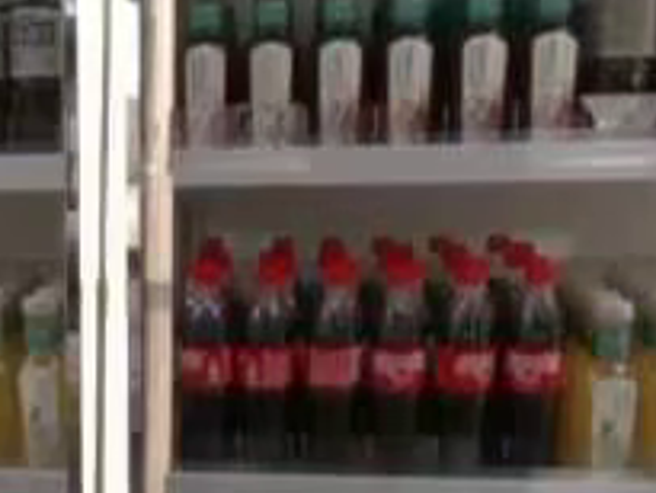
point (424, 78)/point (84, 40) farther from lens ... point (424, 78)
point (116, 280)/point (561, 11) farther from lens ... point (561, 11)
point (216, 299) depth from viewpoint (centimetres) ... 118.4
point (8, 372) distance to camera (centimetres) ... 118.4
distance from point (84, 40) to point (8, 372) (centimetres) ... 39.1
